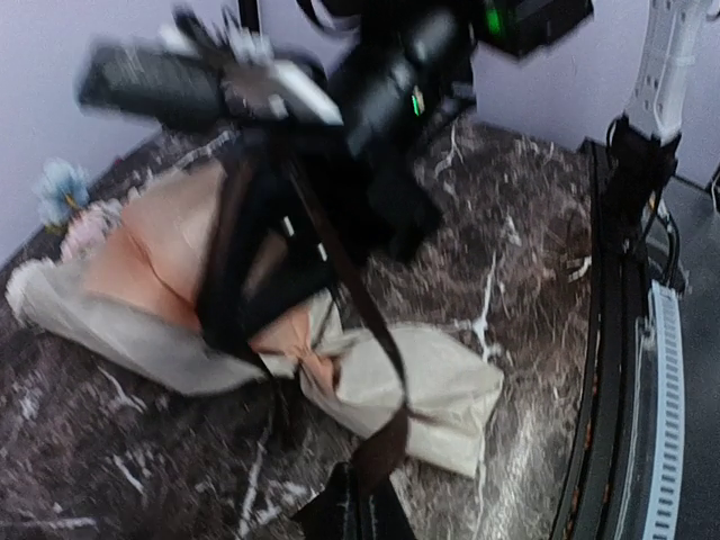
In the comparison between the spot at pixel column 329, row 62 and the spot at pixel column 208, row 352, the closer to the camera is the spot at pixel column 208, row 352.
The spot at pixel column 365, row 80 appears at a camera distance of 15.1 cm.
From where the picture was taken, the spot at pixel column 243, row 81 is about 12.5 cm away.
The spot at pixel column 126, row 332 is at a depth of 24.7 cm.
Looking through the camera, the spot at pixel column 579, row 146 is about 61.0 cm away.
